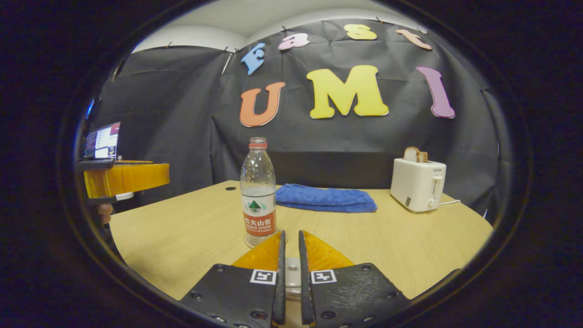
Is the spot at (x=244, y=212) or the spot at (x=216, y=166) the nearer one? Answer in a sentence. Looking at the spot at (x=244, y=212) and the spot at (x=216, y=166), the camera sits closer to the spot at (x=244, y=212).
What's the z-distance of the spot at (x=212, y=249) from the camera? [centimeters] Answer in a sentence. The spot at (x=212, y=249) is at a depth of 21.0 cm.
the depth at the spot at (x=225, y=222)? [centimeters] Answer in a sentence. The spot at (x=225, y=222) is at a depth of 33.4 cm.
Need depth of the spot at (x=335, y=152) from the camera. [centimeters] Answer in a sentence. Seen from the camera, the spot at (x=335, y=152) lies at a depth of 60.4 cm.
Tell me how far into the scene the spot at (x=405, y=216) sits, measured from the camera. [centimeters] Answer in a sentence. The distance from the camera to the spot at (x=405, y=216) is 30.2 cm.
Straight-line distance, the spot at (x=216, y=166) to the spot at (x=225, y=222)? [centimeters] Answer in a sentence. The distance of the spot at (x=216, y=166) from the spot at (x=225, y=222) is about 69.1 cm.
If I'm looking through this camera, how far away is the spot at (x=263, y=179)? [centimeters] Answer in a sentence. Seen from the camera, the spot at (x=263, y=179) lies at a depth of 23.5 cm.
